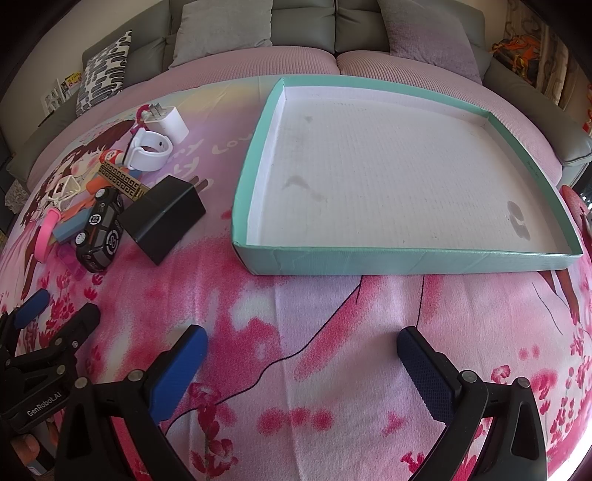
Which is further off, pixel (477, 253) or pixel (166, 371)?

Pixel (477, 253).

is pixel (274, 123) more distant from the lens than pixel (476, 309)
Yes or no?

yes

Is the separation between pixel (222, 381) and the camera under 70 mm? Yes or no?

no

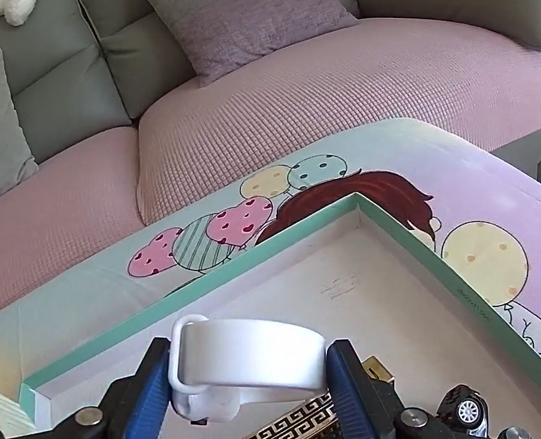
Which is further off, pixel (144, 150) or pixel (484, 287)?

Pixel (144, 150).

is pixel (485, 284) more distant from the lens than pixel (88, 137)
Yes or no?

no

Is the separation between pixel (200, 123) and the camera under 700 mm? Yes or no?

yes

